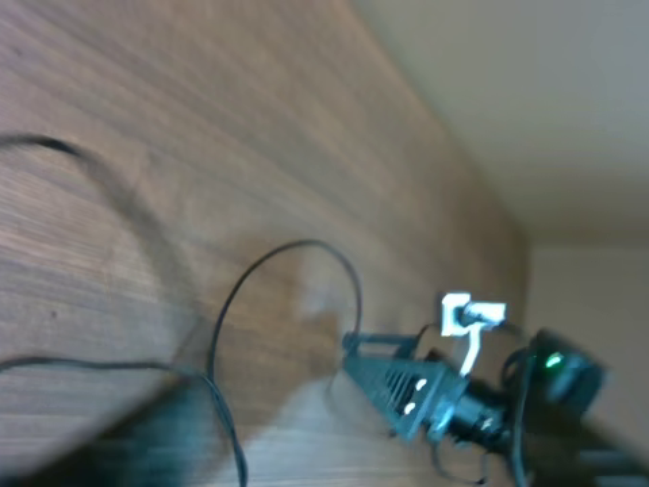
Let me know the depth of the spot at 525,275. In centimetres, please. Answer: 101.3 cm
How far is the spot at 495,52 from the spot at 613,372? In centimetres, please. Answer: 75.8 cm
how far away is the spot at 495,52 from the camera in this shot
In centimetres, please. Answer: 52.9 cm
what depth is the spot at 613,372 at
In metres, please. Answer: 0.893 m
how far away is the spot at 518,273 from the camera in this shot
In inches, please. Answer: 38.4 in
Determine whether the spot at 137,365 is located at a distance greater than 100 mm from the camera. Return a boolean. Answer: True
